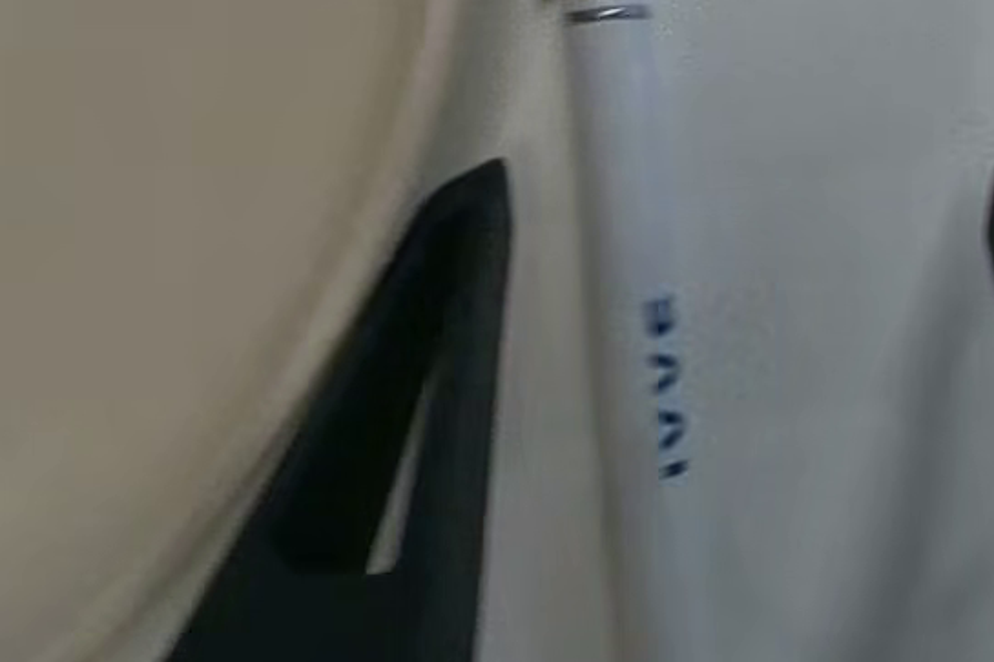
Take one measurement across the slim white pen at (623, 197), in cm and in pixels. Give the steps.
True size ≈ 1.0 cm
Edges: (581, 202), (670, 193)
Apparent size = √((670 - 581)² + (202 - 193)²) = 89 px
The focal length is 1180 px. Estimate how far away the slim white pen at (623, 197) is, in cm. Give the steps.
Depth = focal length × true size / apparent size = 1180 × 1.0 / 89 = 13.3 cm
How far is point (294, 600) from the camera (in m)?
0.10
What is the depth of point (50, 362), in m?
0.13
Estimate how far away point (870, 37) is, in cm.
13.6
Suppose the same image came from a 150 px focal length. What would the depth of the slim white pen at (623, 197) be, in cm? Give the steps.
Depth = focal length × true size / apparent size = 150 × 1.0 / 89 = 1.7 cm
